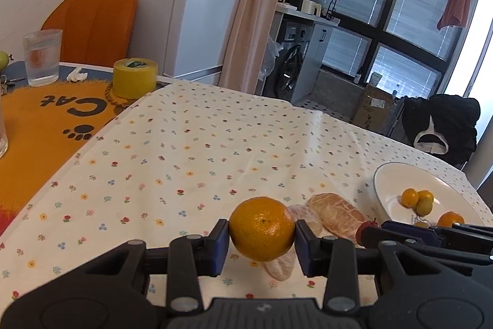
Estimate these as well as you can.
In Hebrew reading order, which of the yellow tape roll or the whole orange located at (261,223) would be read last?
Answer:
The yellow tape roll.
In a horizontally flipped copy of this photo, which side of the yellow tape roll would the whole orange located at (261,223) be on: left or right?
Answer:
Left.
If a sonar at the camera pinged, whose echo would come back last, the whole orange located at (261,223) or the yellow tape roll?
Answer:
The yellow tape roll.
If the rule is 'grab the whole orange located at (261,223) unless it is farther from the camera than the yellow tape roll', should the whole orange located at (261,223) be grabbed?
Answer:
Yes.
